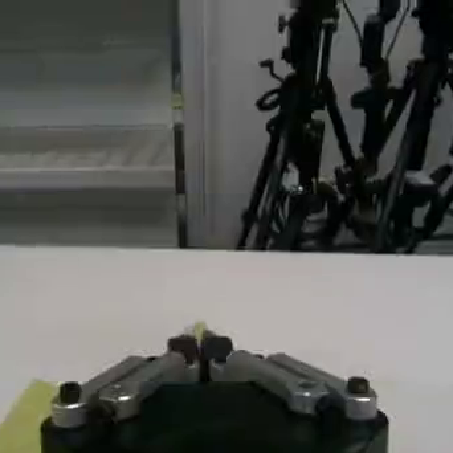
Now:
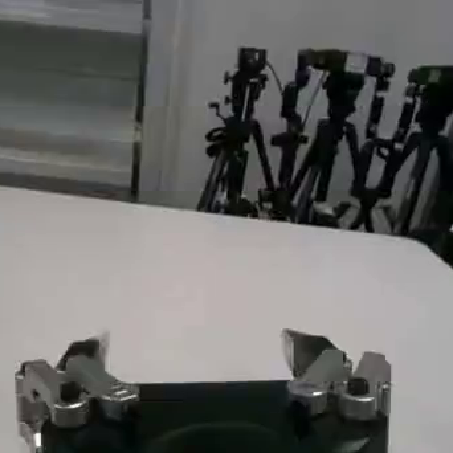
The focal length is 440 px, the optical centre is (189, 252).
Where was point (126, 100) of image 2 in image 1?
[157, 70]
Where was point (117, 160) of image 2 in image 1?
[153, 152]
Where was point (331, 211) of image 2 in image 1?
[429, 180]
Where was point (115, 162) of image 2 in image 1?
[151, 155]
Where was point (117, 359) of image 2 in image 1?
out of view
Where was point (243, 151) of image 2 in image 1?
[314, 122]
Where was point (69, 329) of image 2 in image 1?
out of view
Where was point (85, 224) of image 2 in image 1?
[128, 316]
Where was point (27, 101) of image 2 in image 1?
[35, 90]
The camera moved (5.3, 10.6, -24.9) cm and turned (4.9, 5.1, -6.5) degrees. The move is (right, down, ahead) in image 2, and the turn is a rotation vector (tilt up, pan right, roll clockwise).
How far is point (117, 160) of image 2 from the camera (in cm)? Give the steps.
Match in image 1: (153, 152)
Lens distortion: small
Corrected for the turn = (153, 152) rotated by (-4.9, -5.1, 6.5) degrees = (124, 184)
Parallax in y = 184 - 160 = 24 px
Pixels from centre = 184 - 252 = -68 px
Depth = (focal length * move down - pixels from centre * move ahead) / parallax = (440 * 10.6 - (-68) * (-24.9)) / 24 = (4664 - 1693.2) / 24 = 2970.8 / 24 = 123.8 cm
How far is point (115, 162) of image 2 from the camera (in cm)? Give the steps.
Match in image 1: (151, 155)
Lens distortion: small
Corrected for the turn = (151, 155) rotated by (-4.9, -5.1, 6.5) degrees = (121, 187)
Parallax in y = 187 - 162 = 25 px
Pixels from centre = 187 - 252 = -65 px
Depth = (focal length * move down - pixels from centre * move ahead) / parallax = (440 * 10.6 - (-65) * (-24.9)) / 25 = (4664 - 1618.5) / 25 = 3045.5 / 25 = 121.8 cm
